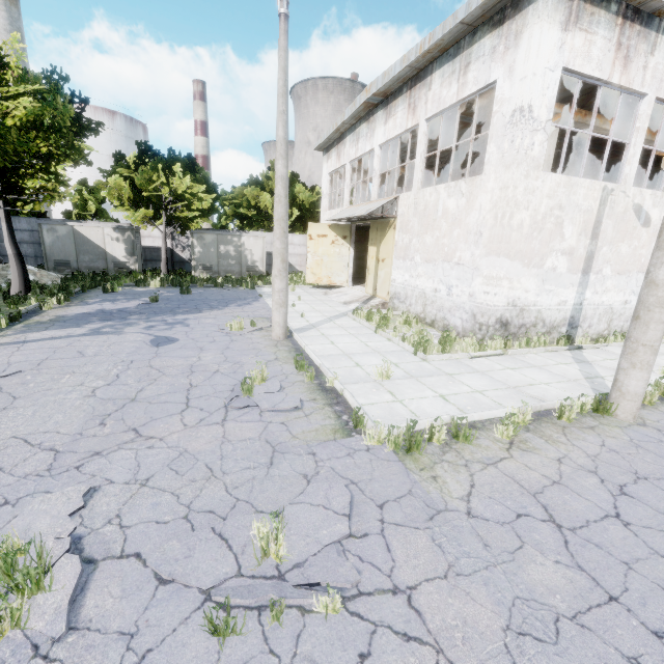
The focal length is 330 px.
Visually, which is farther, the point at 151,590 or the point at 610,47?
the point at 610,47

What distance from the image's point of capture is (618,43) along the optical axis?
31.0ft

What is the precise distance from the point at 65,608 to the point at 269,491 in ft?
6.57

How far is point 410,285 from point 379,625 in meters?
13.1

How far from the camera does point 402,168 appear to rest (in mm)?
24141

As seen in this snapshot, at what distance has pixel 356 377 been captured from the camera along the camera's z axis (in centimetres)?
784

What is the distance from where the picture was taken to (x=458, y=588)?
3053 mm

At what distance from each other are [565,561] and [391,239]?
1437 centimetres

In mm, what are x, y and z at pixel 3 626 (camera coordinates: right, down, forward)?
(-2453, 2198, 2480)

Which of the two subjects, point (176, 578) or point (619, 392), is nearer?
point (176, 578)

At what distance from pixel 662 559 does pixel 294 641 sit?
3.85 m

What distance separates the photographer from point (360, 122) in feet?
61.9

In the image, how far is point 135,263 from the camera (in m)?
23.6

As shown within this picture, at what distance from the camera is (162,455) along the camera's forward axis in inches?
184

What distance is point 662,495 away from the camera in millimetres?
4426

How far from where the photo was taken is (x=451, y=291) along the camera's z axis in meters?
12.1

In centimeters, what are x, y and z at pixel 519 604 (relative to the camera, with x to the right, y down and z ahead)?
(166, 242, 295)

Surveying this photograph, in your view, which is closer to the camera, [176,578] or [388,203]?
[176,578]

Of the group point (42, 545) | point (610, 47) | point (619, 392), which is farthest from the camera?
point (610, 47)

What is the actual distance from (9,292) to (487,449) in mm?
20122

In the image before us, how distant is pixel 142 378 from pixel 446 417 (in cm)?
626

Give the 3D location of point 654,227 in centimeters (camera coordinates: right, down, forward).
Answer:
(1160, -375, 1195)

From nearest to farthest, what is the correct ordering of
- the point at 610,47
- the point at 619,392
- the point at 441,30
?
the point at 619,392 → the point at 610,47 → the point at 441,30
